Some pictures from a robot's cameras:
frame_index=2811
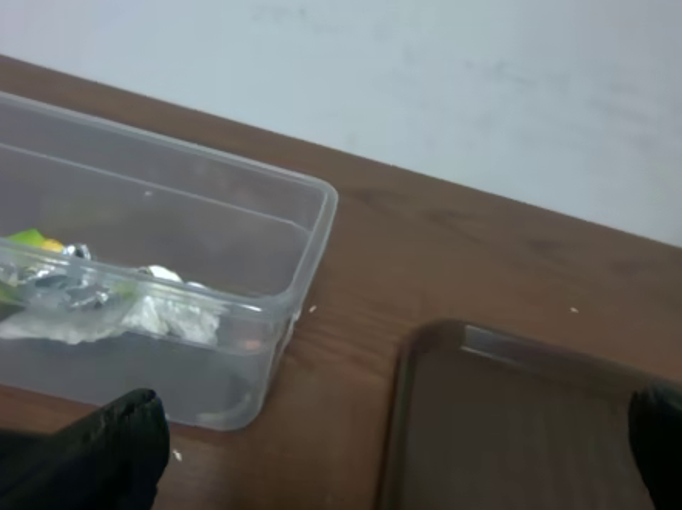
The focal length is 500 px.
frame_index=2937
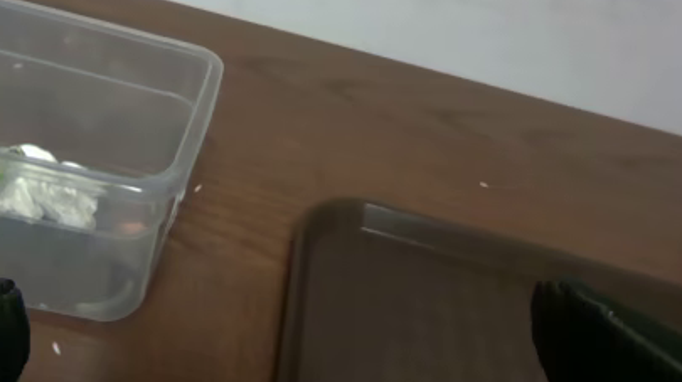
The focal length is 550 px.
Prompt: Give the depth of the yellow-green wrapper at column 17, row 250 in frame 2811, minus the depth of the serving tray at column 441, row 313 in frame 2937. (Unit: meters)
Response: -0.118 meters

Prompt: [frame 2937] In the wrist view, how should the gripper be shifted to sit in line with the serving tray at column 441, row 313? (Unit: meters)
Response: 0.098 meters to the right, 0.176 meters down

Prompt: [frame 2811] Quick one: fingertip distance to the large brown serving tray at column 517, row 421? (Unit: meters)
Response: 0.256 meters

